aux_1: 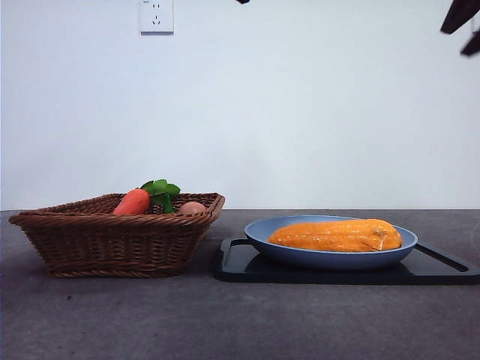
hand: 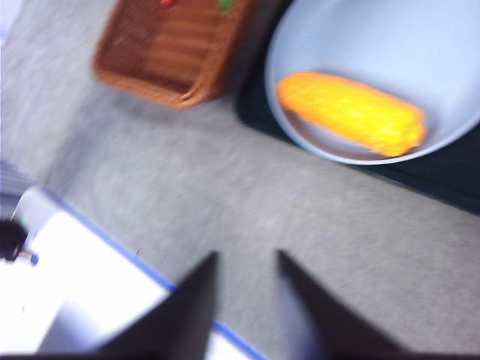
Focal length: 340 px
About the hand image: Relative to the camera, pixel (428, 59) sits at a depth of 11.3 inches.
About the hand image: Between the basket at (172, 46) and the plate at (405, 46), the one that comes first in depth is the plate.
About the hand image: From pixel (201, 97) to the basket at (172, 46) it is 5.6 inches.
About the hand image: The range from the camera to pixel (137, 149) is 17.2 inches.
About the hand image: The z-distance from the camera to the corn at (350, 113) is 10.6 inches.
